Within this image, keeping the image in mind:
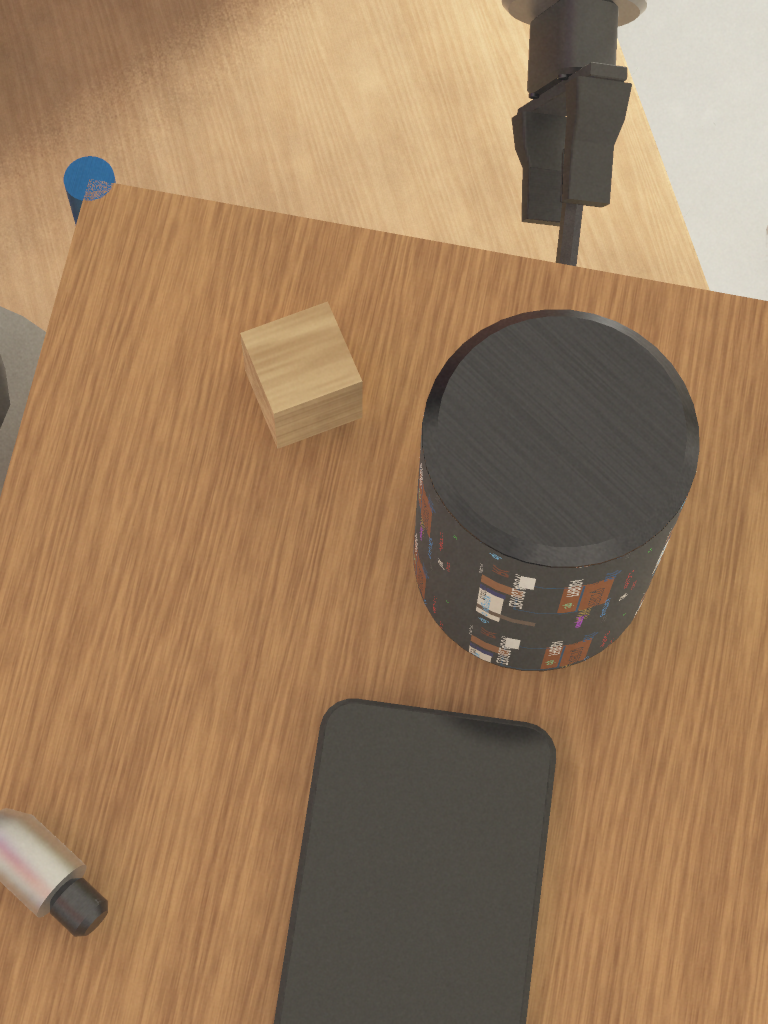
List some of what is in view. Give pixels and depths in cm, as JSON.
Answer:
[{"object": "block", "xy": [302, 374], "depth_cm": 63.5}, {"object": "can", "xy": [549, 486], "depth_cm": 53.7}]

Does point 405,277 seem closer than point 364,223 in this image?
Yes

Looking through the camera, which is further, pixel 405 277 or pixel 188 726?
pixel 405 277

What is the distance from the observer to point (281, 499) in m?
0.65

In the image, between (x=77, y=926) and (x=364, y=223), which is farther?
(x=364, y=223)

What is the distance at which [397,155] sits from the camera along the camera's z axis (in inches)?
47.01

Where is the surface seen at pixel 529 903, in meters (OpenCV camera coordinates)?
(0.043, 0.115, 0.601)

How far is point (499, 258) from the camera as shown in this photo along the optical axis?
26.84 inches

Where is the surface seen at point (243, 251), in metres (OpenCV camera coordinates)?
(-0.047, -0.087, 0.682)

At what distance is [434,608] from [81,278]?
0.545 feet

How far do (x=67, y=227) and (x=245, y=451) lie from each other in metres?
0.56

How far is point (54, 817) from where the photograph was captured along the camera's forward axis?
0.62 m

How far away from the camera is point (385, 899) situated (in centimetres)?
60.1

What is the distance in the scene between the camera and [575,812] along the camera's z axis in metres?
0.62

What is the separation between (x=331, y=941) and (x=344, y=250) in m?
0.23

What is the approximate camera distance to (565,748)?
62.5 centimetres

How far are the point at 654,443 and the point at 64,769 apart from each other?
0.21 meters

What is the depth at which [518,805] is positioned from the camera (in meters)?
0.61
